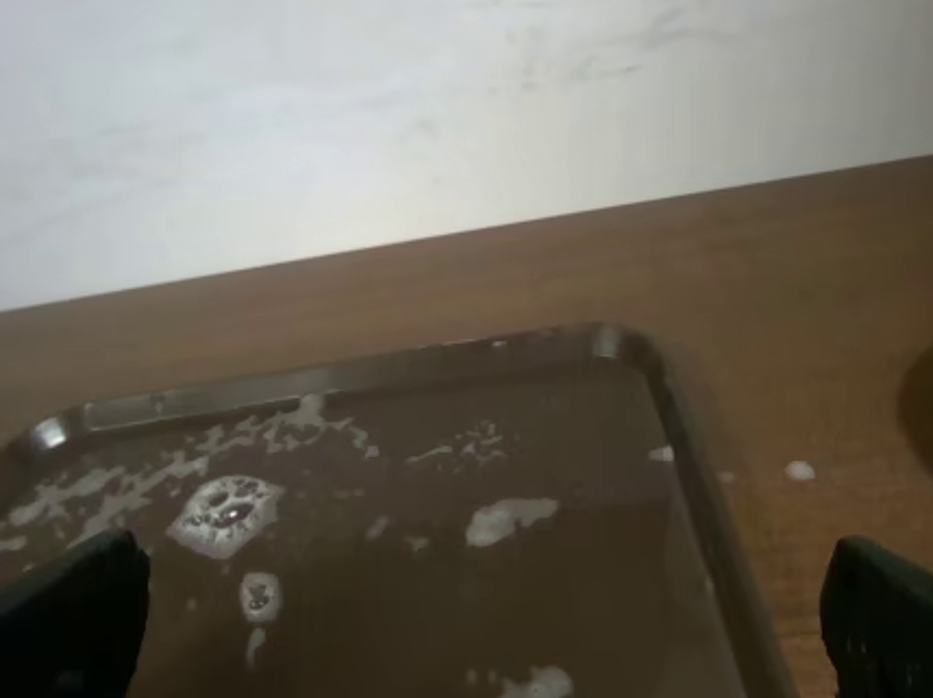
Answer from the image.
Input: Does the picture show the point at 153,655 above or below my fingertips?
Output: The point at 153,655 appears below the fingertips in the picture.
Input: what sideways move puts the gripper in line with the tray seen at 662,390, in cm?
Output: 9.5 cm to the right to line up with the tray seen at 662,390.
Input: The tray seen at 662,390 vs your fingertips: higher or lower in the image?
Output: The tray seen at 662,390 is higher in the image.
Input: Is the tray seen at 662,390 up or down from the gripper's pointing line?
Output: In the gripper frame, pointing straight at the tray seen at 662,390 requires the gripper to move down.
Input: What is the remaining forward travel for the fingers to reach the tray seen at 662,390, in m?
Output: Something like 0.254 m.
